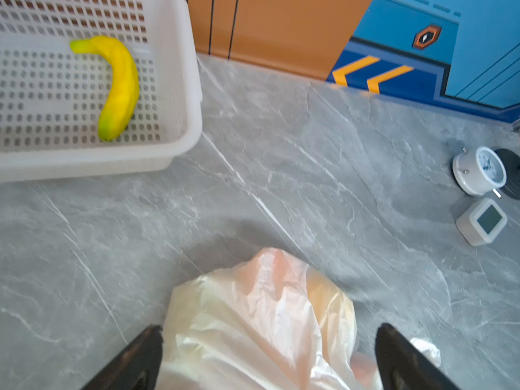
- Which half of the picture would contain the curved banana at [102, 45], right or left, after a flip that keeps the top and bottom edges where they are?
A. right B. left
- A
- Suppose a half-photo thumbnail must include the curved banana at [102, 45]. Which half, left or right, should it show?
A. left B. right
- A
